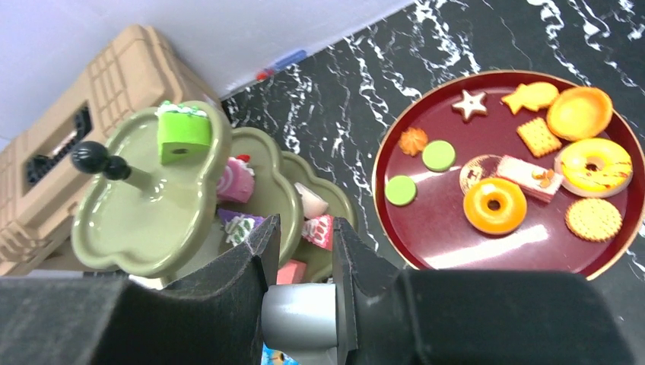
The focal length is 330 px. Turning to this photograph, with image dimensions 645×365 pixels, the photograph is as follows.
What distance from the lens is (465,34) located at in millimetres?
517

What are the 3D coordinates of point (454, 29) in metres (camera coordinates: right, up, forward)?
(0.212, 0.253, 0.529)

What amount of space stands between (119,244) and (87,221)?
6.3cm

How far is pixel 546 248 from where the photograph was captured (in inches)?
15.00

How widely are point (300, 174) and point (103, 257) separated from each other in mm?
309

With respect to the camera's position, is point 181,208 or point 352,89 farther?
point 352,89

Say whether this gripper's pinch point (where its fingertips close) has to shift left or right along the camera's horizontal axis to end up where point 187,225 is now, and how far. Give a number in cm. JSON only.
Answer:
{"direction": "left", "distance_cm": 11.2}

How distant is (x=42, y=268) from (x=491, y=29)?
84.4cm

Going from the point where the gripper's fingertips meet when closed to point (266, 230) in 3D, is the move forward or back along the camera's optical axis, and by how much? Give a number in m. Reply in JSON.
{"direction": "back", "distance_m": 0.025}

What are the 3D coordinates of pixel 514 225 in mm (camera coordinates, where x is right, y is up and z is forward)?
(222, -46, 380)

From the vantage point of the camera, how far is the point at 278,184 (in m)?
0.411

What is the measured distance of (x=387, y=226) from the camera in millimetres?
456

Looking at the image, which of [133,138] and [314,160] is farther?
[314,160]

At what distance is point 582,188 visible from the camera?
1.199 feet

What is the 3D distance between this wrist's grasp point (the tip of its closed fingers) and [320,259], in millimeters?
352

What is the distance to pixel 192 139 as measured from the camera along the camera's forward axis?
30.4 centimetres

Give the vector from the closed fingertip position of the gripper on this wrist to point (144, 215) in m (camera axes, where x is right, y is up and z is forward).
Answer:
(-0.171, -0.012, 0.179)

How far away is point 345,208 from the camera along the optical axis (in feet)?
1.623

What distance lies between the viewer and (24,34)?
55.8cm

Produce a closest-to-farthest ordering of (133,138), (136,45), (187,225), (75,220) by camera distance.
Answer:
1. (187,225)
2. (75,220)
3. (133,138)
4. (136,45)

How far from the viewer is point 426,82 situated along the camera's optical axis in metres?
0.521

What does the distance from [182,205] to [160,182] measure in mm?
51

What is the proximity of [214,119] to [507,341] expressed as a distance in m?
0.323

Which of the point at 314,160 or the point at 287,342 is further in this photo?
the point at 314,160

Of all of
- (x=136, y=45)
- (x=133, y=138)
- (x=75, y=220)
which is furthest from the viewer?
(x=136, y=45)

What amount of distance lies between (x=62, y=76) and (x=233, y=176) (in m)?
0.498

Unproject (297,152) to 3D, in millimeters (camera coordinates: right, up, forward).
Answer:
(-45, 59, 584)
